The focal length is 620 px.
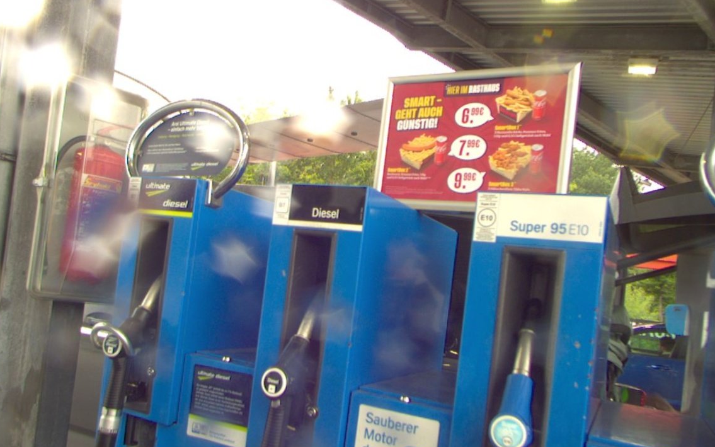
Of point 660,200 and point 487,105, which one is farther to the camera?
point 660,200

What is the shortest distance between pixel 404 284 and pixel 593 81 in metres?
0.53

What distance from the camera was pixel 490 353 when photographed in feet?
7.82

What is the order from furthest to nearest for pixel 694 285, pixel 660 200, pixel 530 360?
pixel 694 285 > pixel 530 360 > pixel 660 200

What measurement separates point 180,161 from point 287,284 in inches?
24.1

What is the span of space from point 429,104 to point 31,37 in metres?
1.39

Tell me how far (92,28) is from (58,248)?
685 millimetres

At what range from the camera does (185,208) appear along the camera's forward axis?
4.46 feet

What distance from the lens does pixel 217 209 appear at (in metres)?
1.35

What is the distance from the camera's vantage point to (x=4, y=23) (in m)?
2.08

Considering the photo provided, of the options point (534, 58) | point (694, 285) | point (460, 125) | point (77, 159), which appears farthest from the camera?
point (694, 285)

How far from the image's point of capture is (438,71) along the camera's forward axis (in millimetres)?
1485

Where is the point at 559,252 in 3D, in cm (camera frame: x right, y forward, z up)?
(33, 107, -5)

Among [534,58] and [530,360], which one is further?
[530,360]

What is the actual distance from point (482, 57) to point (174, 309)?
5.93 feet

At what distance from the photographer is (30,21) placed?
1964 mm

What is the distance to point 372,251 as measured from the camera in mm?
1157

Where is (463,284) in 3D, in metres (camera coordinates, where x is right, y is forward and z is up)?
(0.26, 1.60, -0.15)

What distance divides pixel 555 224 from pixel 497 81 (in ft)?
0.96

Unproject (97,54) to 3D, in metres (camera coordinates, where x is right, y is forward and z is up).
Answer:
(-0.82, 1.91, 0.51)

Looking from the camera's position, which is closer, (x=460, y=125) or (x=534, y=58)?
(x=534, y=58)

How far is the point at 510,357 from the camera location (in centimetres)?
233

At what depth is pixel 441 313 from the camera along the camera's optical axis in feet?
5.40
